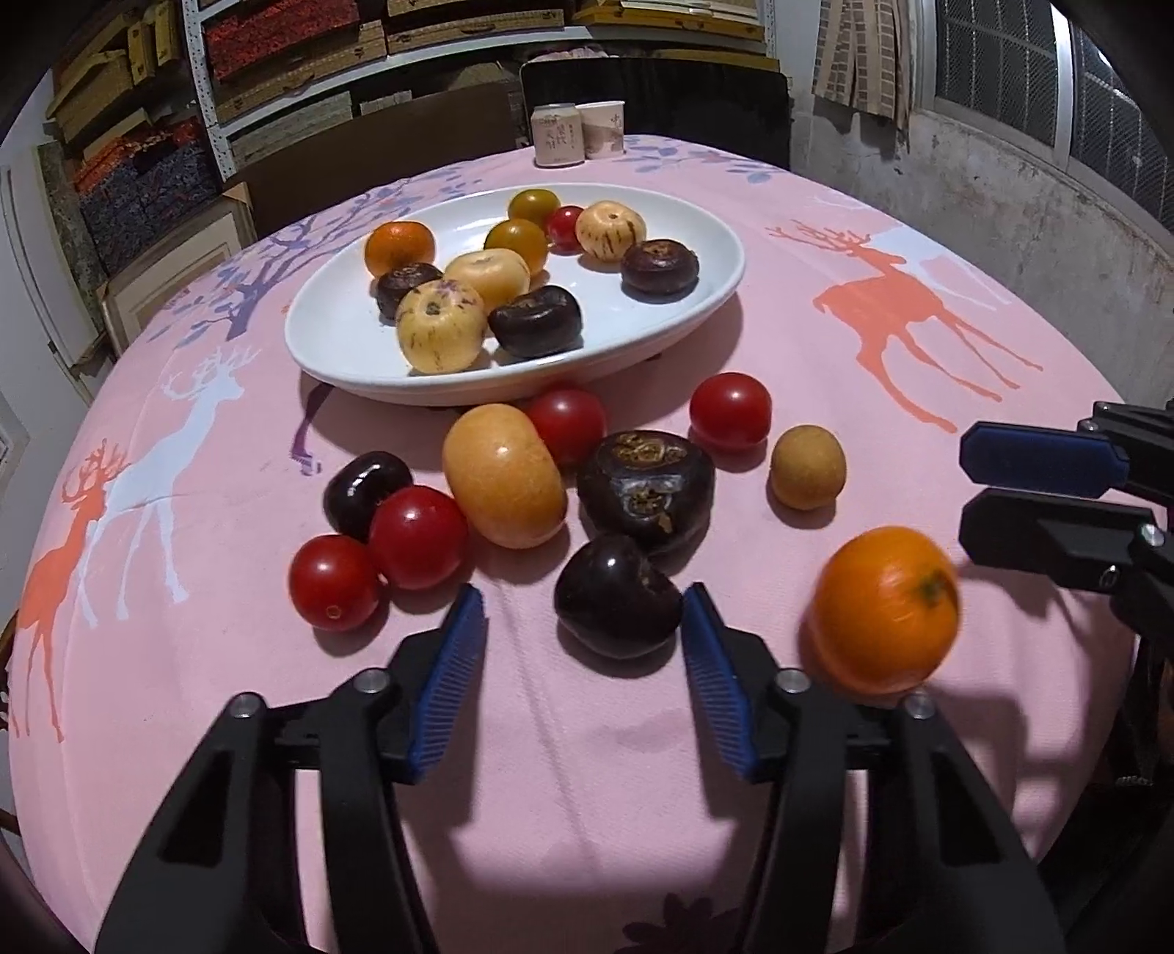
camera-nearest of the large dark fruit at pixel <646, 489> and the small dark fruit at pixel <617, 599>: the small dark fruit
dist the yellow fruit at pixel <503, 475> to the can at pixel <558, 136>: 55.4cm
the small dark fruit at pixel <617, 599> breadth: 3.3cm
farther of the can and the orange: the can
